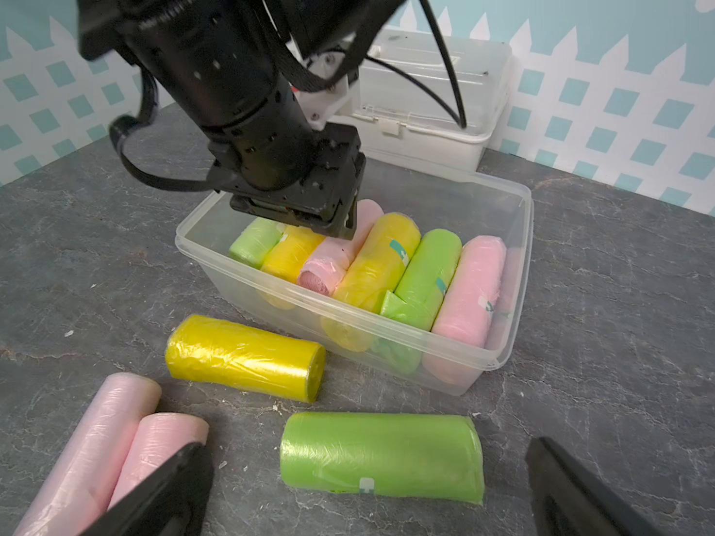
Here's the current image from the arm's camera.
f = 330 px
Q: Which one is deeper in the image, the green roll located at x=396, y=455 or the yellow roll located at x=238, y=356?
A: The yellow roll.
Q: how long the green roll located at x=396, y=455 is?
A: Roughly 14.2 centimeters.
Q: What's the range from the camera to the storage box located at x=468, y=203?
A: Roughly 36.7 centimeters.
